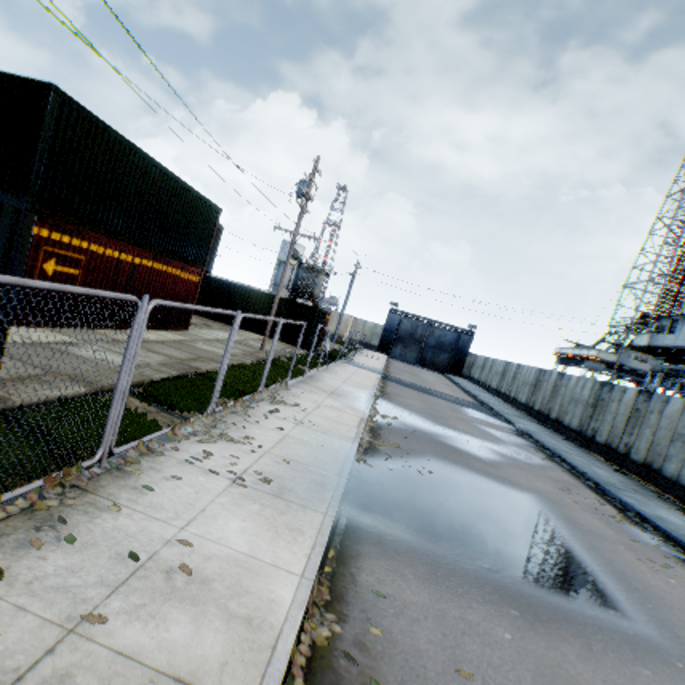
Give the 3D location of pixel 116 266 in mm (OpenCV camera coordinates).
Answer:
(-7662, -2513, 16570)

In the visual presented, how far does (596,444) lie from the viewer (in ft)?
84.1

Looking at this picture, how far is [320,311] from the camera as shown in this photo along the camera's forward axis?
36940 mm

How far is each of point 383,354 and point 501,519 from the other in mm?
57432

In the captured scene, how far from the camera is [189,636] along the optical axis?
3657mm

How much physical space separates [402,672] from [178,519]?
267 cm

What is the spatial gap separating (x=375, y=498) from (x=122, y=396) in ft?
16.0

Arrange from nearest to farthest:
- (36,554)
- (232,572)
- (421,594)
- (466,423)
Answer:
(36,554) < (232,572) < (421,594) < (466,423)

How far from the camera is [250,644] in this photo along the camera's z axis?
3.82m

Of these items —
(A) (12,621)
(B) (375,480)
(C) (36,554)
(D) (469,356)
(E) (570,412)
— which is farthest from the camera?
(D) (469,356)

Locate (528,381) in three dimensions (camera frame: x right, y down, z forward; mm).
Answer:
(13717, 3107, 40199)

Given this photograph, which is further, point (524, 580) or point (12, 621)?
point (524, 580)

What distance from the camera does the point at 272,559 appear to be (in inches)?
206

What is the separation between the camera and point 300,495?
24.0 feet

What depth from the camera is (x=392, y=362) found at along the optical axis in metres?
58.6

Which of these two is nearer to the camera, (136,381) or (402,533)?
(402,533)

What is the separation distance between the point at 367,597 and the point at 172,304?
4258mm

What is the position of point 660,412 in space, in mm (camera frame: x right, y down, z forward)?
(12121, 2790, 21251)

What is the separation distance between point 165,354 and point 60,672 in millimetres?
13370

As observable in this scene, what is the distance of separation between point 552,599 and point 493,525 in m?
2.46

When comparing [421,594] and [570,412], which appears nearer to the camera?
[421,594]

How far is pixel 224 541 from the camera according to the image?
5.24 metres

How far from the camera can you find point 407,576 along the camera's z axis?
6.35 meters
